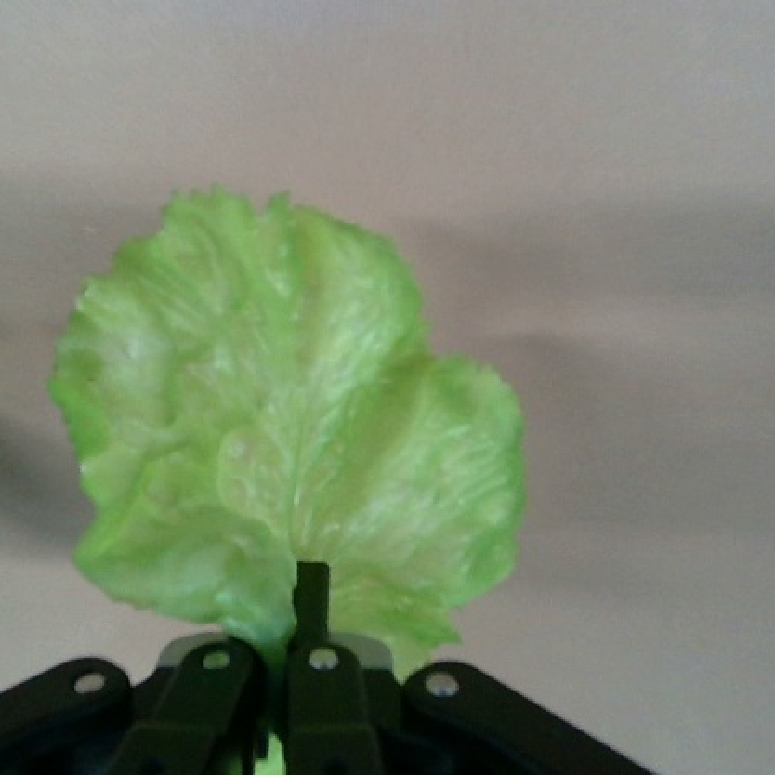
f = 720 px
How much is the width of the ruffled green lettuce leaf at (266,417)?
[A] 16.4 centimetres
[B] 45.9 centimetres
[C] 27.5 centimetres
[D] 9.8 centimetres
D
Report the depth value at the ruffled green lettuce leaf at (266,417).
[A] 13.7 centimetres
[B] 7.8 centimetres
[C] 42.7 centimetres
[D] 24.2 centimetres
A
